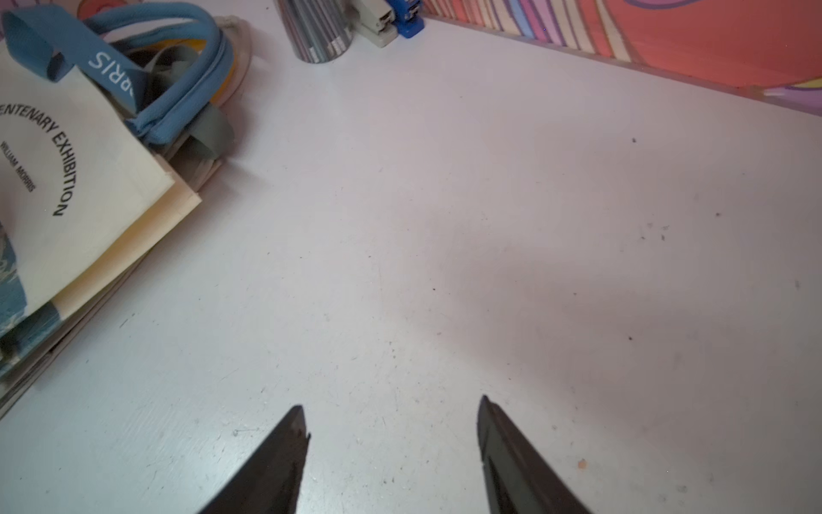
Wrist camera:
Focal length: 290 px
### how far to the blue stapler seen at 409,24 from the fingertips
17.6 inches

